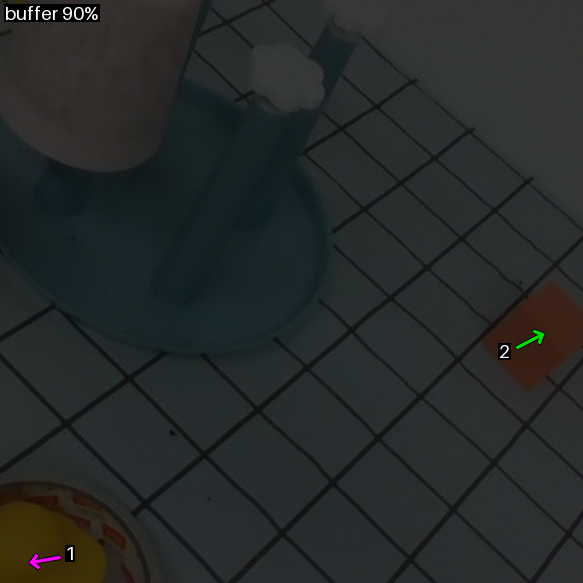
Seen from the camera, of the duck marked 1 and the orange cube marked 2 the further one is the orange cube.
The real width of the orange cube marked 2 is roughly 5.0 centimetres.
